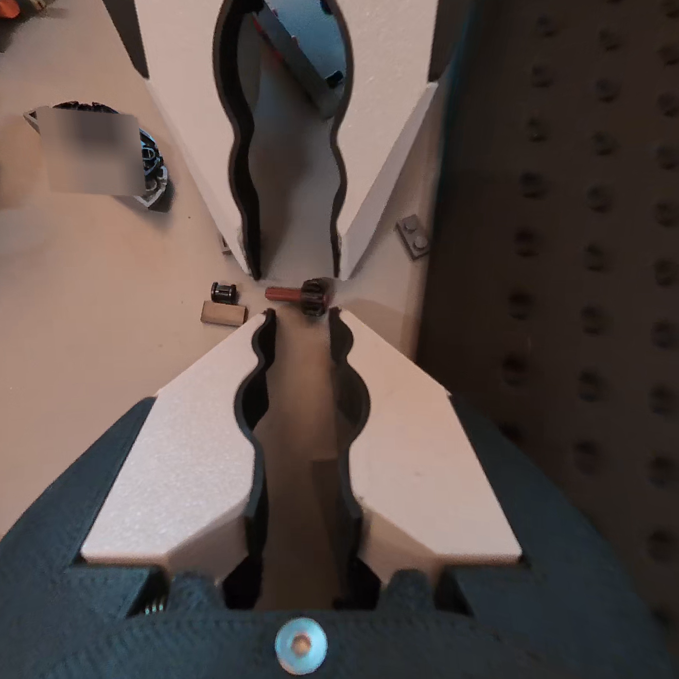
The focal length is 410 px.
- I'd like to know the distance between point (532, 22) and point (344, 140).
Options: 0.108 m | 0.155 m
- 0.108 m
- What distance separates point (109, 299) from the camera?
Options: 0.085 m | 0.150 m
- 0.150 m
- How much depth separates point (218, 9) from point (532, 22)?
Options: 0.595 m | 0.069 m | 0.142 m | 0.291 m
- 0.069 m
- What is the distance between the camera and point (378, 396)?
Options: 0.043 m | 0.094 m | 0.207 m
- 0.094 m
